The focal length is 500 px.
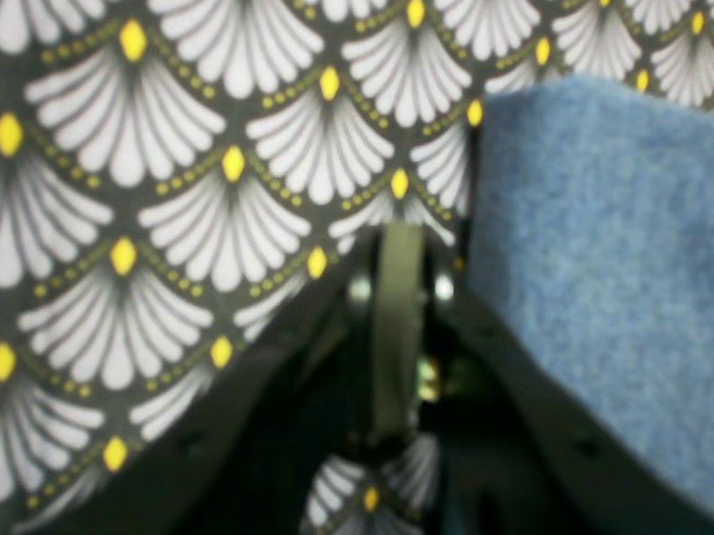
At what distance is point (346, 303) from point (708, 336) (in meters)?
0.10

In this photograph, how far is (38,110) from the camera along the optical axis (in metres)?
0.10

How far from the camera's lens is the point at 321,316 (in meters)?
0.09

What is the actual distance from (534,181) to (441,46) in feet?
0.14

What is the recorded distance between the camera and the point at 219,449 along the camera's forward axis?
0.06 meters

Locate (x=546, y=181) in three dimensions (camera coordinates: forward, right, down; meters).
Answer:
(0.117, 0.046, -0.020)

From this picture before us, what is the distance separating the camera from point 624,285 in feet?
0.40

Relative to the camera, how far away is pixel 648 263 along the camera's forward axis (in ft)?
0.40

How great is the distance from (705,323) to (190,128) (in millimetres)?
137

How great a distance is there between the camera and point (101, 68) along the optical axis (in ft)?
0.33

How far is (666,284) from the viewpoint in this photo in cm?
12.4

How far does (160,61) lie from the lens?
10.3cm

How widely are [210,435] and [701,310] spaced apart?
5.04 inches

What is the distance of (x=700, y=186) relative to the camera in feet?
0.41

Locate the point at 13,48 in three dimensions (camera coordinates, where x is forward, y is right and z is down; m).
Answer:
(0.094, -0.062, -0.039)

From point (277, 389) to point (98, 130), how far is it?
0.06 m

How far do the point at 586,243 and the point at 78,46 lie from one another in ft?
0.38

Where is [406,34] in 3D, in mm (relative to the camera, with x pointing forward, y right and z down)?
(121, 12, -56)
